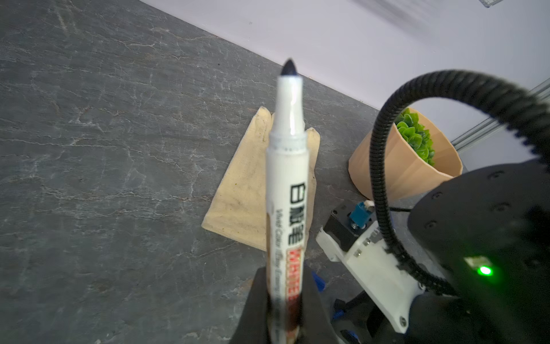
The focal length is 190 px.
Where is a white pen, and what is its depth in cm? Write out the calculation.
Position in the image: (287, 153)
Endpoints: (266, 201), (306, 201)
Apparent size = 306 - 266 = 40 px
Actual size ≈ 1.2 cm
Depth = focal length · actual size / apparent size = 190 · 1.2 / 40 = 5.7 cm
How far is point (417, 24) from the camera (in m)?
0.451
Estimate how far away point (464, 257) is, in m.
0.080
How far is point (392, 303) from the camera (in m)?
0.148
